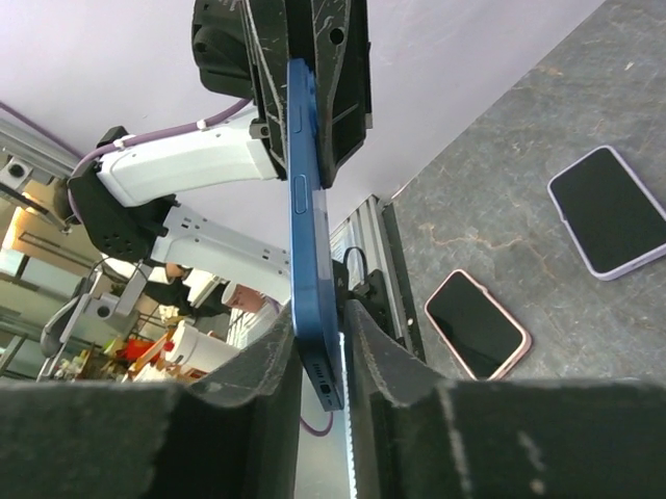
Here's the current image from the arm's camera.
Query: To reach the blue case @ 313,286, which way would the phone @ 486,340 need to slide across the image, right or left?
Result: left
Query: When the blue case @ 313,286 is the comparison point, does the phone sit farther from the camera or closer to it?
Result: farther
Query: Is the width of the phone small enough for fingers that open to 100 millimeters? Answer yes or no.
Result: Yes
